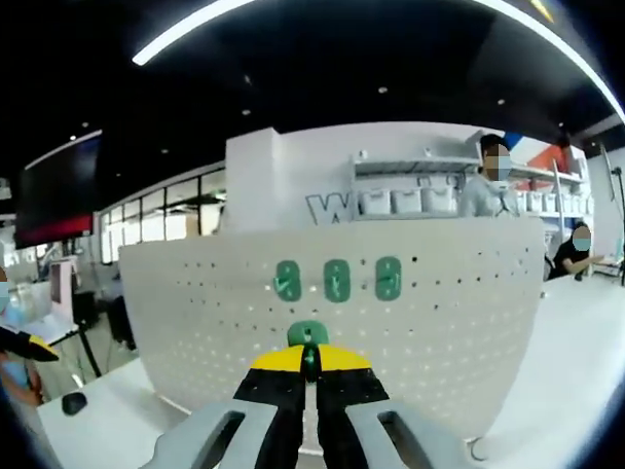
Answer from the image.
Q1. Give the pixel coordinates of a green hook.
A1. (307, 334)

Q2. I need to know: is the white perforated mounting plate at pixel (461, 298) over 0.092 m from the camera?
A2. Yes

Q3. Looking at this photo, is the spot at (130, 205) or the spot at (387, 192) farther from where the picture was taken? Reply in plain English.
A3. The spot at (130, 205) is the more distant one.

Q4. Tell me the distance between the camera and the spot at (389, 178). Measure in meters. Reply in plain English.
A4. The depth is 2.49 m.

